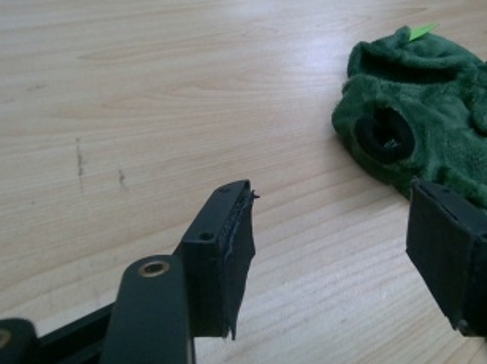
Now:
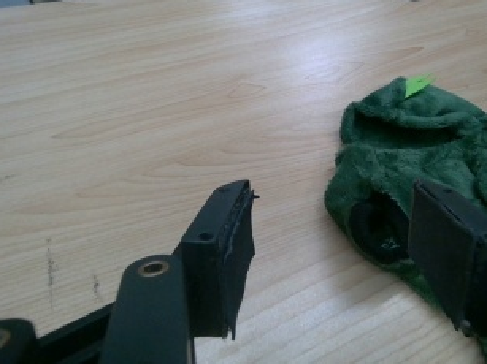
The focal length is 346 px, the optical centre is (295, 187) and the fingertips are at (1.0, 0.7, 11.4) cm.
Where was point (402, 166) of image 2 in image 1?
[403, 97]
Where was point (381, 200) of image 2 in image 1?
[384, 113]
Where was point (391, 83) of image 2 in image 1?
[396, 31]
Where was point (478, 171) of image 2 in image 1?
[473, 106]
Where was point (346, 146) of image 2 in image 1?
[353, 77]
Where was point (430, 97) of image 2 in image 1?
[433, 41]
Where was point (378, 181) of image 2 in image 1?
[382, 98]
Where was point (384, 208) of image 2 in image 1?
[387, 118]
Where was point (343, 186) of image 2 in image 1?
[349, 108]
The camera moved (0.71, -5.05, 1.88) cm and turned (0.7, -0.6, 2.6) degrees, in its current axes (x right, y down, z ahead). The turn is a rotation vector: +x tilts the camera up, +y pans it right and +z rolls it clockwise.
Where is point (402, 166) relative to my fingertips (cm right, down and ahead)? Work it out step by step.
Same point in image 1: (403, 97)
Lens distortion: small
Corrected for the turn = (403, 97) rotated by (-0.7, 0.6, -2.6) degrees = (403, 96)
Parallax in y = 96 - 166 = -70 px
Pixels from centre = 96 - 187 = -91 px
Depth = (focal length · move down - pixels from centre · move ahead) / parallax = (346 · (-5.05) - (-91) · 1.88) / (-70) = (-1747.3 - (-171.08)) / (-70) = -1576.22 / (-70) = 22.5 cm
Right of the camera = (x - centre x) · depth / focal length = (402 - 295) · 22.5 / 346 = 7.0 cm
Down from the camera = (y - centre y) · depth / focal length = (166 - 187) · 22.5 / 346 = -1.4 cm
Offset = (right, down, depth) - fingertips = (7.0, -1.4, 22.5) - (1.0, 0.7, 11.4) = (6.0, -2.1, 11.1) cm
Would the fingertips close on that exact spot? no
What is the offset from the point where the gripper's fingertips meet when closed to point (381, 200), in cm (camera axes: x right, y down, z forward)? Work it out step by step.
Same point in image 1: (384, 113)
Lens distortion: small
Corrected for the turn = (384, 113) rotated by (-0.7, 0.6, -2.6) degrees = (384, 113)
Parallax in y = 113 - 200 = -87 px
Pixels from centre = 113 - 187 = -74 px
Depth = (focal length · move down - pixels from centre · move ahead) / parallax = (346 · (-5.05) - (-74) · 1.88) / (-87) = (-1747.3 - (-139.12)) / (-87) = -1608.18 / (-87) = 18.5 cm
Right of the camera = (x - centre x) · depth / focal length = (381 - 295) · 18.5 / 346 = 4.6 cm
Down from the camera = (y - centre y) · depth / focal length = (200 - 187) · 18.5 / 346 = 0.7 cm
Offset = (right, down, depth) - fingertips = (4.6, 0.7, 18.5) - (1.0, 0.7, 11.4) = (3.6, 0.0, 7.1) cm
Would the fingertips close on that exact spot? no
